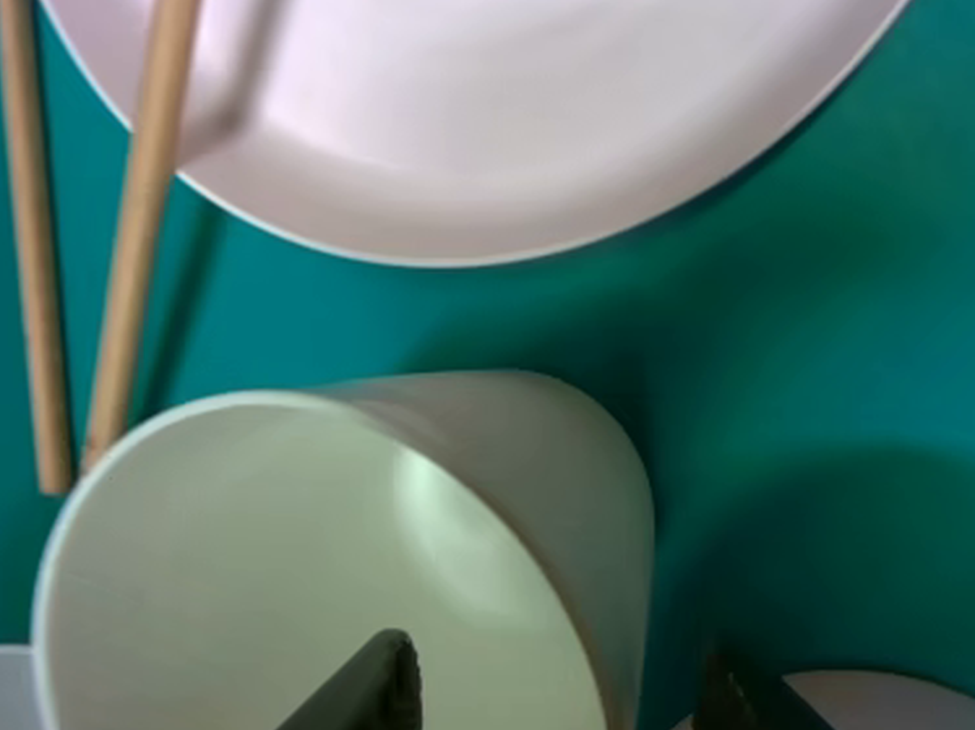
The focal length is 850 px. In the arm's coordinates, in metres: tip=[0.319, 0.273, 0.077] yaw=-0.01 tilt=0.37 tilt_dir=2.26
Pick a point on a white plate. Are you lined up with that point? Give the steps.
White plate: at (494, 71)
Where the gripper would land: (630, 523)
Offset right in the picture: about -0.031 m
Offset up in the picture: about 0.081 m
Picture right, in the arm's axes = (cos(yaw), sin(yaw)) = (cos(-0.01), sin(-0.01)) = (1.000, -0.010)
Picture up, in the arm's axes = (-sin(yaw), cos(yaw)) = (0.010, 1.000)
Move = offset right * picture right + offset up * picture up = -0.031 * (1.000, -0.010) + 0.081 * (0.010, 1.000) = (-0.030, 0.081) m
New position = tip + move = (0.319, 0.273) + (-0.030, 0.081) = (0.289, 0.354) m
Distance to move = sqrt((-0.030)^2 + 0.081^2) = 0.086 m
Lined up (within 0.02 m)? 0.086 >= 0.02, so no
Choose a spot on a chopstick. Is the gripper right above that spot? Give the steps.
Chopstick: at (152, 162)
Where the gripper would land: (630, 523)
Offset right in the picture: about -0.092 m
Offset up in the picture: about 0.063 m
Picture right, in the arm's axes = (cos(yaw), sin(yaw)) = (cos(-0.01), sin(-0.01)) = (1.000, -0.010)
Picture up, in the arm's axes = (-sin(yaw), cos(yaw)) = (0.010, 1.000)
Move = offset right * picture right + offset up * picture up = -0.092 * (1.000, -0.010) + 0.063 * (0.010, 1.000) = (-0.091, 0.064) m
New position = tip + move = (0.319, 0.273) + (-0.091, 0.064) = (0.228, 0.337) m
Distance to move = sqrt((-0.091)^2 + 0.064^2) = 0.111 m
Lined up (within 0.02 m)? 0.111 >= 0.02, so no
